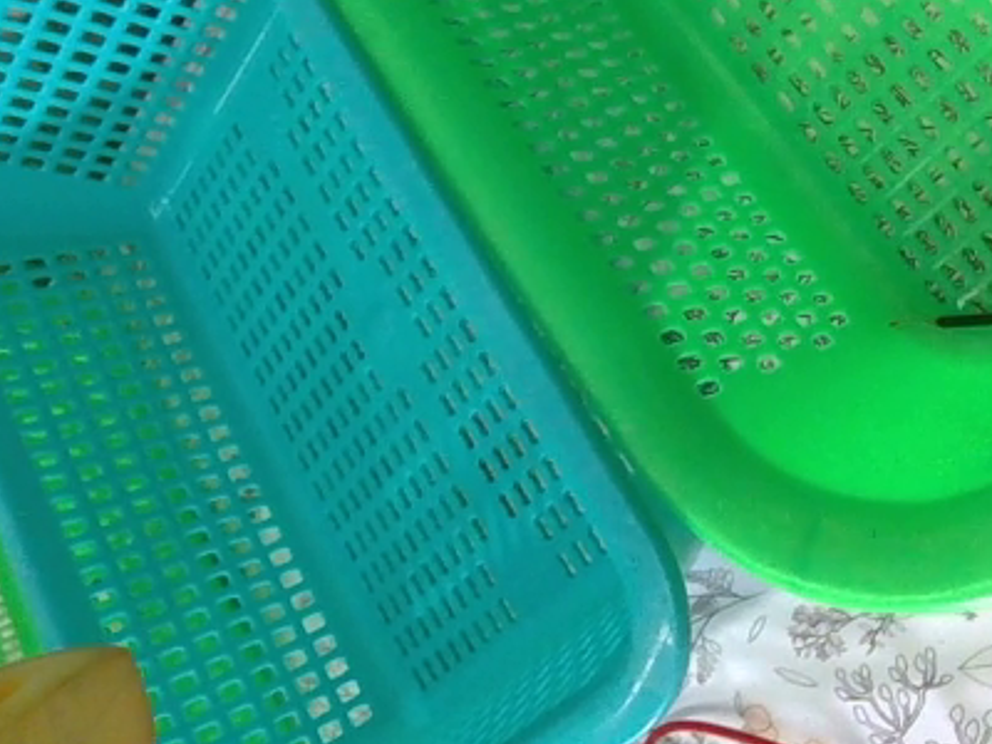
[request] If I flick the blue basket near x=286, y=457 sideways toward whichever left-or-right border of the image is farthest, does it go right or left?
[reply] right
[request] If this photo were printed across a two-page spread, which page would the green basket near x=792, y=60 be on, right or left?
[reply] right
